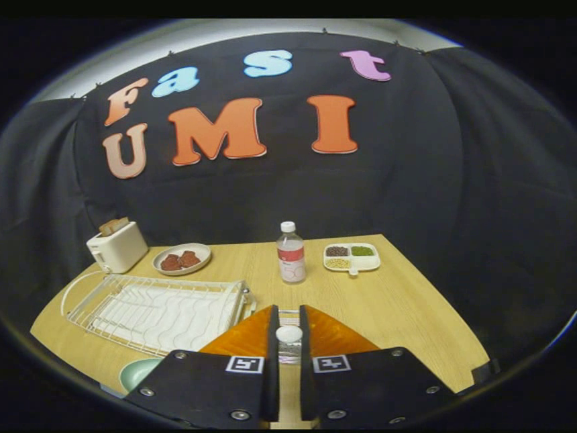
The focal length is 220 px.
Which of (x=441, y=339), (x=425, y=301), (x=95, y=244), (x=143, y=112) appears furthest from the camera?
(x=143, y=112)

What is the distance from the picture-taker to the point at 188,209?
772 millimetres

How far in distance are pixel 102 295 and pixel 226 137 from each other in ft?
2.294

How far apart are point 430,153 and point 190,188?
0.866 meters

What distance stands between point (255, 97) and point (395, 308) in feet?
2.595

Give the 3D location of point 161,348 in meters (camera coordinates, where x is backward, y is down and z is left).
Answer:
(-0.304, 0.293, 0.253)

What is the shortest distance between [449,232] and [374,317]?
551 millimetres

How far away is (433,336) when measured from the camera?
0.296 meters

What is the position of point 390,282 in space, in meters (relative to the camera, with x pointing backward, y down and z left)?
(-0.493, 0.188, -0.261)

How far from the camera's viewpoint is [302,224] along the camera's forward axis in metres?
0.785

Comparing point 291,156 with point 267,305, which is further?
point 291,156

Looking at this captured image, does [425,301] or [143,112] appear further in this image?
[143,112]

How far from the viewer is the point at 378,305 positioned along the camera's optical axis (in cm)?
42.3

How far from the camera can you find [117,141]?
0.662 m

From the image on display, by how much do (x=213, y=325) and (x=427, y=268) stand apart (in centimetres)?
84.9

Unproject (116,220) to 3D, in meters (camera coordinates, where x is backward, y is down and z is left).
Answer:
(-0.626, 0.002, 0.628)

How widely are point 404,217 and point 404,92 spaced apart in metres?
0.544

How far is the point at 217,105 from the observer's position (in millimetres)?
629

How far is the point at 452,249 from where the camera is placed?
682mm

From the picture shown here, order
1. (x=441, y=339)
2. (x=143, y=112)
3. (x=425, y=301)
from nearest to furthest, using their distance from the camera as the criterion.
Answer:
(x=441, y=339) → (x=425, y=301) → (x=143, y=112)

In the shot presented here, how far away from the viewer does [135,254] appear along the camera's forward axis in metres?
0.639

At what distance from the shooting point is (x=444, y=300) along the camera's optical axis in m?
0.389

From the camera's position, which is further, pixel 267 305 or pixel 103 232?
pixel 103 232
